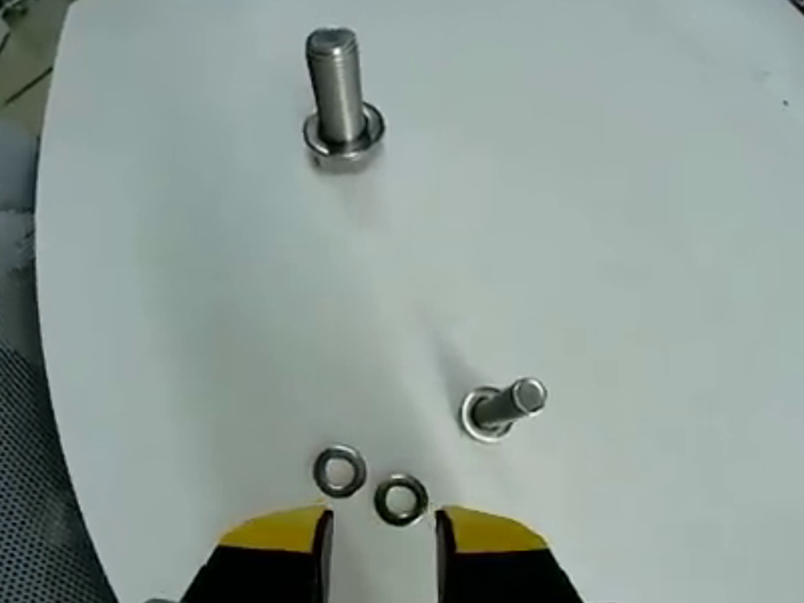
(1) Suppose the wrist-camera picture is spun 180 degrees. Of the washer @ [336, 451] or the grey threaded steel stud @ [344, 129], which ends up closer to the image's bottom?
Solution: the grey threaded steel stud
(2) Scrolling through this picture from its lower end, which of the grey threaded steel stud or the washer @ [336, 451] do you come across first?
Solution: the washer
